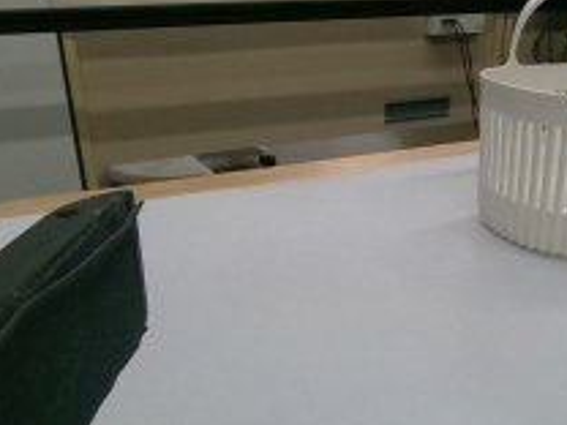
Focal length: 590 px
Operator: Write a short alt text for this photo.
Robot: White slatted basket on a pale tabletop
Operator: How far are the spot at pixel (429, 284) and the spot at pixel (538, 232) from each other (mm)? Digits only.
Robot: 79
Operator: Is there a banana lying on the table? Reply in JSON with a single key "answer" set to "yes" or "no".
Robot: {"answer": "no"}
Operator: what depth is the wooden desk @ (293, 55) at
I need it in mm. Digits only.
Robot: 1505
Operator: Please tell me the depth of the spot at pixel (429, 284) as seen from the camera. I need it in mm. Digits only.
Robot: 327
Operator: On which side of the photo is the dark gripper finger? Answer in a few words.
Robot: On the left side
